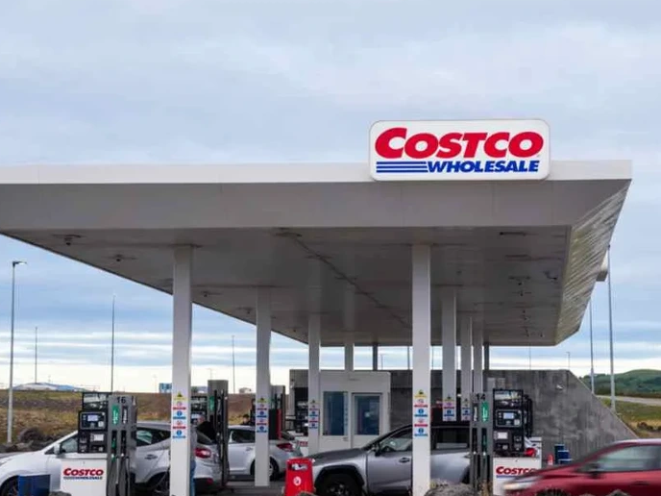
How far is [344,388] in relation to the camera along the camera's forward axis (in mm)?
32019

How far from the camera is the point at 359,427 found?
32.3 meters

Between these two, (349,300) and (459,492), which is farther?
(349,300)

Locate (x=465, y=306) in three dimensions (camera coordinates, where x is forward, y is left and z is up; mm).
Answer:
(35082, -3872, -1667)

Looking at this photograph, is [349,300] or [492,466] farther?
[349,300]

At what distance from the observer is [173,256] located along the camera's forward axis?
22952mm

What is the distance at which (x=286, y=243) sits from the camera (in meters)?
21.7

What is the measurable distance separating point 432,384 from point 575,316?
5697mm

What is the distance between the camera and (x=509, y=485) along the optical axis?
712 inches

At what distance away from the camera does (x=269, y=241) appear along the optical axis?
2140 centimetres

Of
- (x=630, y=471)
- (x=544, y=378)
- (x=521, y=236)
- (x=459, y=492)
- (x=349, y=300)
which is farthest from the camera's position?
(x=544, y=378)

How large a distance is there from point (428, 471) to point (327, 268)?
6709mm

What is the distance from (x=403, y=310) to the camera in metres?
37.6

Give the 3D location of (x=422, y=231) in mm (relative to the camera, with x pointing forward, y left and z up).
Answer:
(19929, -1494, 274)

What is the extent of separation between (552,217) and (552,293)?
13077 millimetres

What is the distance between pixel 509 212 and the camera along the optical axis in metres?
18.8

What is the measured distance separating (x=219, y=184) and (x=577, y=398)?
27.0 meters

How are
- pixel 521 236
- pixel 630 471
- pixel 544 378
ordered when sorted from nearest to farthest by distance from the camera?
pixel 630 471
pixel 521 236
pixel 544 378

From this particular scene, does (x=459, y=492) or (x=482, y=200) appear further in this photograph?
(x=482, y=200)

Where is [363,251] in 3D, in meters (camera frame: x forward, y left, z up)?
(22.91, -0.62, -0.06)

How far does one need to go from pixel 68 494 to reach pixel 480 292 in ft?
45.9

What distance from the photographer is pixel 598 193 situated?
18.0 metres

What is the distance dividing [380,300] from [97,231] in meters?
14.9
